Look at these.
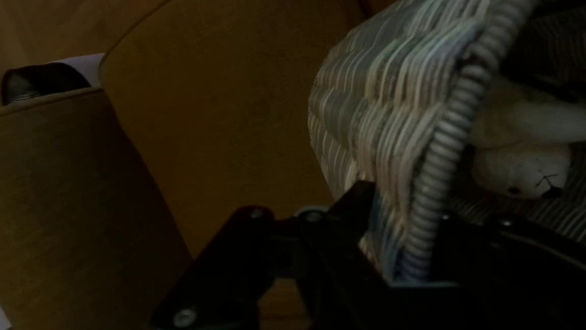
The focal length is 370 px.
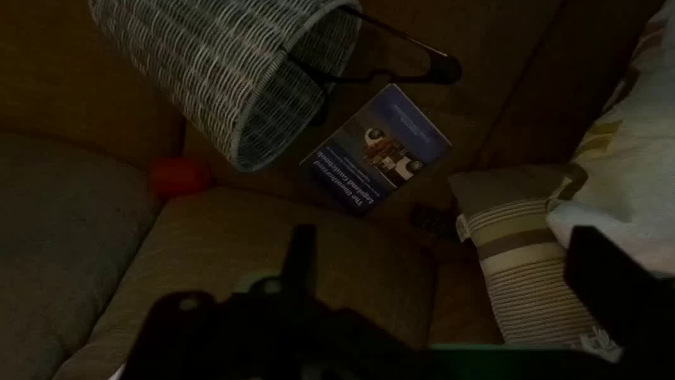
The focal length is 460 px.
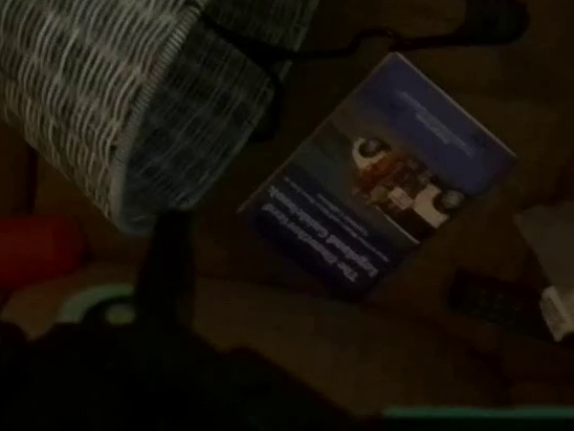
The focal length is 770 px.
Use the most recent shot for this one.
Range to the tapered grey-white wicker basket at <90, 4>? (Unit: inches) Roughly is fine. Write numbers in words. nineteen inches
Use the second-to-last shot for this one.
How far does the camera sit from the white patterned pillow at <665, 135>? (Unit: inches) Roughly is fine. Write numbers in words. twenty-one inches
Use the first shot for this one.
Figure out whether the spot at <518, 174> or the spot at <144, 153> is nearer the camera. the spot at <518, 174>
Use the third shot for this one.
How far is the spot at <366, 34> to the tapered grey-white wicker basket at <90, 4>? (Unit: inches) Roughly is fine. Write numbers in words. eleven inches
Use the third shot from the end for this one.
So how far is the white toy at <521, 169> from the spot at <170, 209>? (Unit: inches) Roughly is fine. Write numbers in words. twenty-nine inches
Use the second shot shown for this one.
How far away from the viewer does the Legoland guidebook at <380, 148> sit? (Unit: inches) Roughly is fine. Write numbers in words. thirty-two inches
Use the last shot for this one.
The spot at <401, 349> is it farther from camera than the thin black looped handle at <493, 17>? yes
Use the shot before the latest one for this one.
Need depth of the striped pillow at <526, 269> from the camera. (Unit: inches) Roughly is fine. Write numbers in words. twenty-seven inches
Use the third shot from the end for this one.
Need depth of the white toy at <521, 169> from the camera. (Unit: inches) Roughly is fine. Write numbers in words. eight inches
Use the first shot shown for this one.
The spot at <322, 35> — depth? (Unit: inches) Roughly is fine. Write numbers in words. nineteen inches
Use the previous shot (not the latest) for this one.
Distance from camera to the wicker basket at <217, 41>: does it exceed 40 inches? no
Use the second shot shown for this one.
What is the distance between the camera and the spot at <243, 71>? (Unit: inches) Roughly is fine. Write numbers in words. twenty-one inches
